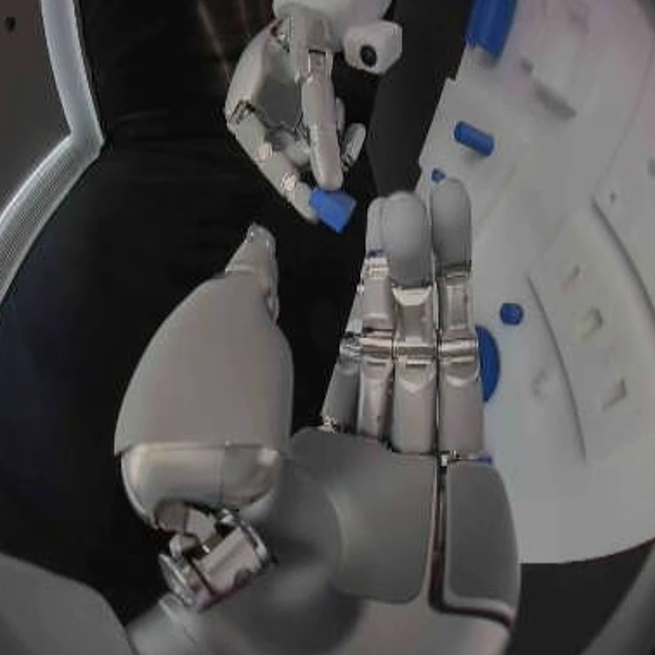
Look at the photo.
1. Range to the surface at x=408, y=101?
Options: 0.684 m | 0.358 m
0.358 m
2. Estimate how far from the lens the surface at x=172, y=111 is.
Options: 1.920 m | 0.883 m
0.883 m
3. what is distance of the surface at x=525, y=274 to the camera
Options: 0.210 m | 0.148 m
0.148 m
4. Say which is more distant from the camera: the surface at x=479, y=96 or the surface at x=196, y=175.
Options: the surface at x=196, y=175 | the surface at x=479, y=96
the surface at x=196, y=175
5. The surface at x=233, y=167 is how far from the camera?
Options: 0.988 m | 0.498 m
0.988 m
